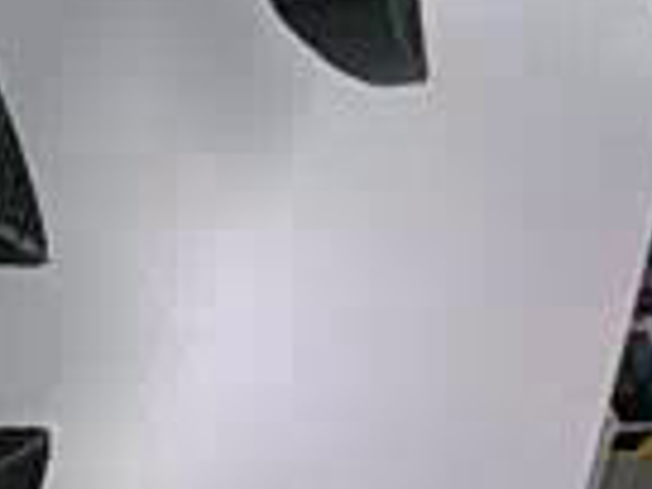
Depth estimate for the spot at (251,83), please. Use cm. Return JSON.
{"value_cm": 37}

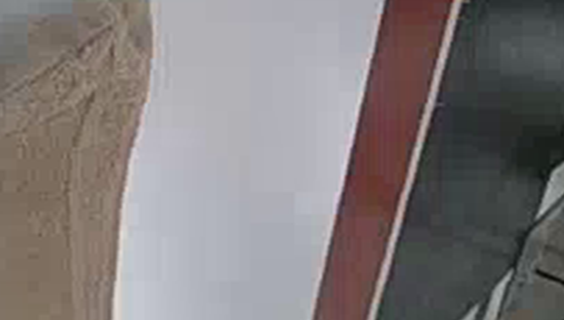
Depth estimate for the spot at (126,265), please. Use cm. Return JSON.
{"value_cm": 34}

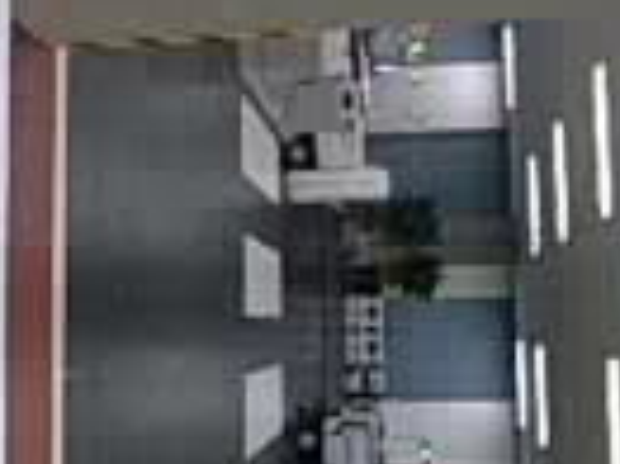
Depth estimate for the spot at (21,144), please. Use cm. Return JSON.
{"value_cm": 288}

